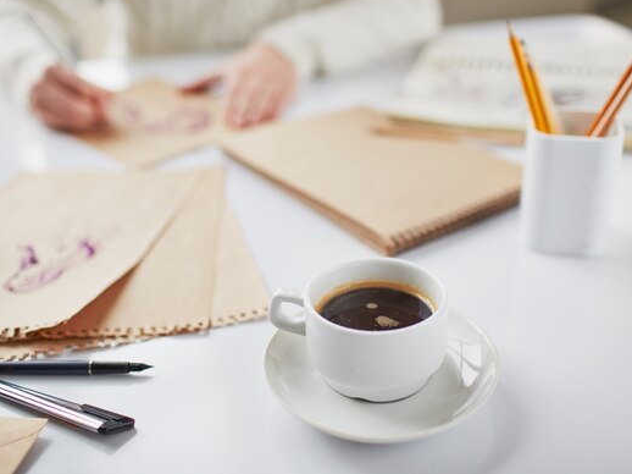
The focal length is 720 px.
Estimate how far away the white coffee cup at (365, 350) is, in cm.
46.4
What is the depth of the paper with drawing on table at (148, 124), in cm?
102.5
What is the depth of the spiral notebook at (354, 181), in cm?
80.7
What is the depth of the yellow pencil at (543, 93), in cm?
67.8
